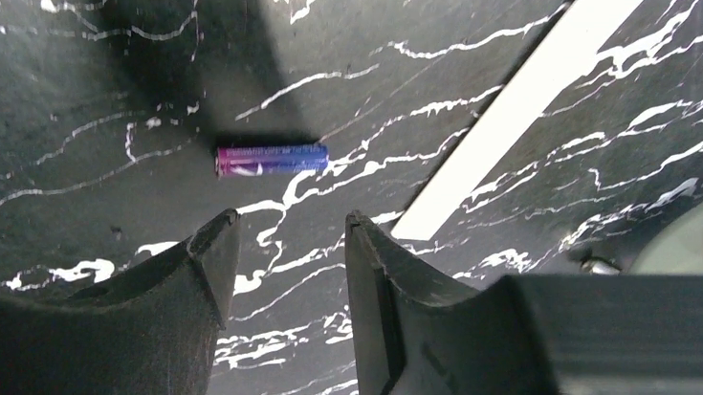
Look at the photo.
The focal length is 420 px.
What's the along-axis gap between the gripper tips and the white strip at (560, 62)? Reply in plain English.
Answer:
Still 0.062m.
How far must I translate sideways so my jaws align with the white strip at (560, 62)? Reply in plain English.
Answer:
0.114m right, more or less.
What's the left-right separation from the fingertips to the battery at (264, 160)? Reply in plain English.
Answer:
About 0.009m left.
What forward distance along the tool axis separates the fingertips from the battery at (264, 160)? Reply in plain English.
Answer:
Approximately 0.018m.
